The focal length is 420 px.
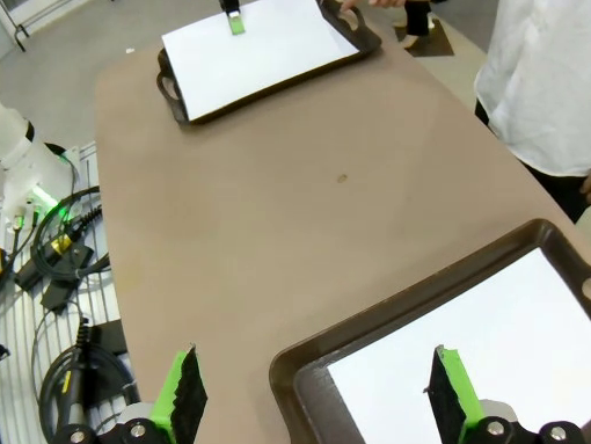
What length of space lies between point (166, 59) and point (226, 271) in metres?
0.517

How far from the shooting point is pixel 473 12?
2196 millimetres

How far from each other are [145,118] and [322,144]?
35.5cm

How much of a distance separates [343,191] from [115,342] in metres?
0.459

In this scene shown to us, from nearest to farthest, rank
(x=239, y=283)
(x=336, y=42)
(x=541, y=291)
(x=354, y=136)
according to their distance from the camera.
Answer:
(x=541, y=291), (x=239, y=283), (x=354, y=136), (x=336, y=42)

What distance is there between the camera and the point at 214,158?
0.647 meters

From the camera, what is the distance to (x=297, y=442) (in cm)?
38.3

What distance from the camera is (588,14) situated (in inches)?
16.74

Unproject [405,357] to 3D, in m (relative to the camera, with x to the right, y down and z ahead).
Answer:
(0.119, 0.148, 0.428)

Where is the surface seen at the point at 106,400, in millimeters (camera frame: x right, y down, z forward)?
(-317, 293, 600)

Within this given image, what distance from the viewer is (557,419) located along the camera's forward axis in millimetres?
351

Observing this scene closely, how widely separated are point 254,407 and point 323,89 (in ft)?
1.667

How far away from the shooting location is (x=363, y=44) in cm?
73.3

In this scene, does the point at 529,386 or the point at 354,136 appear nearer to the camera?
the point at 529,386

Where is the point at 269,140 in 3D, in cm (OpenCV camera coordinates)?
(-4.1, -12.7, 64.5)

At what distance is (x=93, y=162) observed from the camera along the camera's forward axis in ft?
2.945

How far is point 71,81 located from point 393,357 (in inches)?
116.85

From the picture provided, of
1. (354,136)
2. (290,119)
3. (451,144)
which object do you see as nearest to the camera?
(451,144)

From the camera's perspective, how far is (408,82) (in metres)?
0.662

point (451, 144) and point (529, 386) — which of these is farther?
point (451, 144)

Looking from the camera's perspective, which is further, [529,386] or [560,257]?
[560,257]

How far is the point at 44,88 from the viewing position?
2627 mm

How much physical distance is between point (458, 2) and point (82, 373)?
107.07 inches
